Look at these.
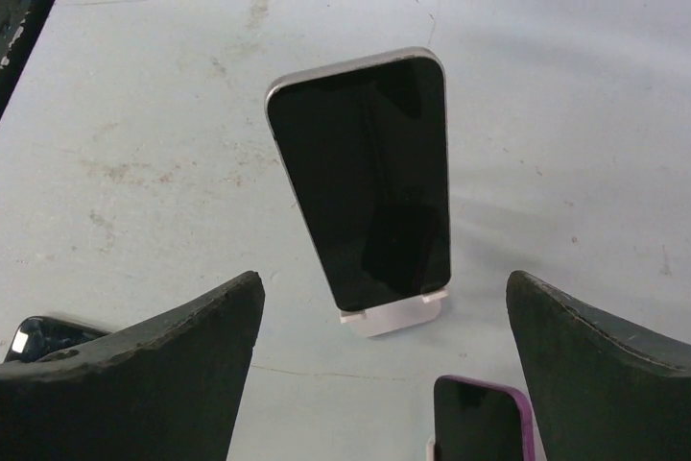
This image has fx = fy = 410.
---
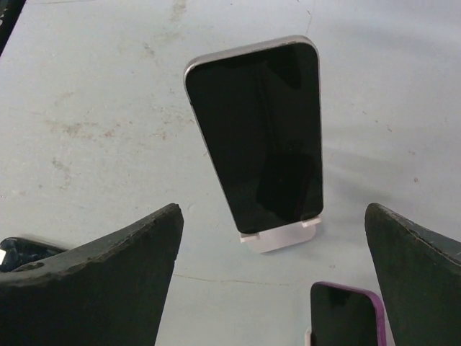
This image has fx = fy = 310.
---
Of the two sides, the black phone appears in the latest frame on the left.
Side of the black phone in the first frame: left.
